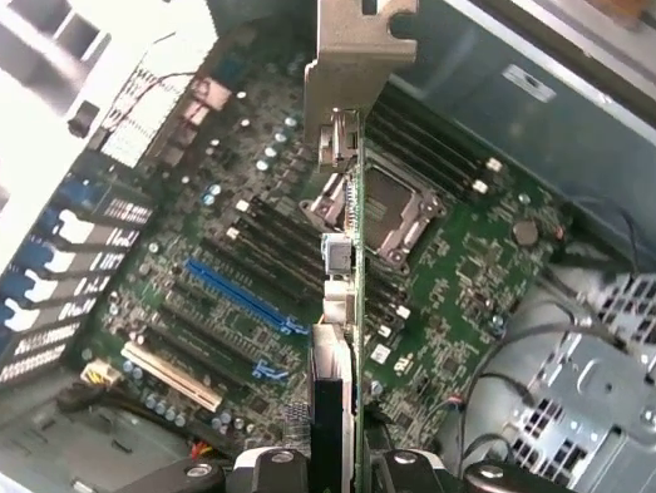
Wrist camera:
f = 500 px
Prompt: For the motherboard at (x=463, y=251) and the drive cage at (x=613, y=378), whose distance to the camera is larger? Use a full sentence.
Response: Of the motherboard at (x=463, y=251) and the drive cage at (x=613, y=378), the more remote from the camera is the motherboard.

